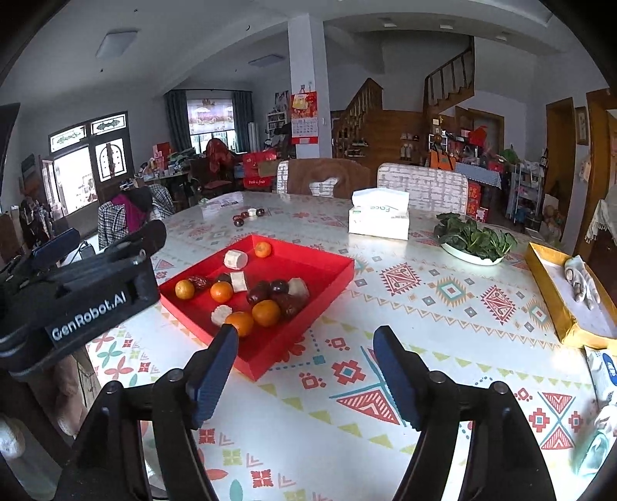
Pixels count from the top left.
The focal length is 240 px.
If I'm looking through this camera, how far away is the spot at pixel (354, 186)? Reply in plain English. Seen from the camera, the spot at pixel (354, 186) lies at a depth of 0.995 meters.
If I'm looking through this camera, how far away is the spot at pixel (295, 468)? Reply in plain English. Seen from the camera, the spot at pixel (295, 468) lies at a depth of 0.143 meters.
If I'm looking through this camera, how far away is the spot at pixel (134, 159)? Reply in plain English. Seen from the camera, the spot at pixel (134, 159) lies at a depth of 3.855 meters.
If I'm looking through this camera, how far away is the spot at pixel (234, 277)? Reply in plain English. Seen from the camera, the spot at pixel (234, 277) lies at a depth of 0.350 meters.
